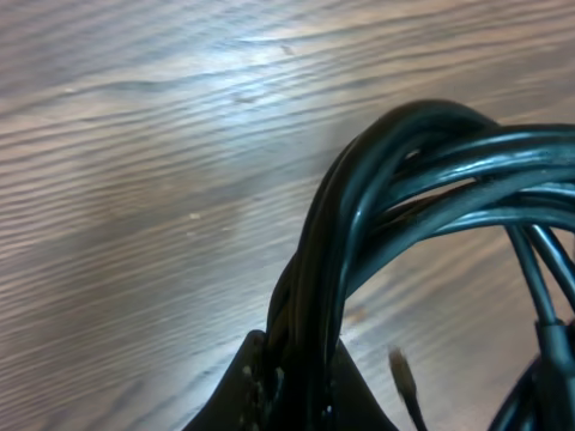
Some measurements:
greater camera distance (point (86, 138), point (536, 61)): point (536, 61)
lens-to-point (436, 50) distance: 0.240 meters
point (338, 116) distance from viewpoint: 0.232 meters
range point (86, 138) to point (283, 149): 0.104 meters
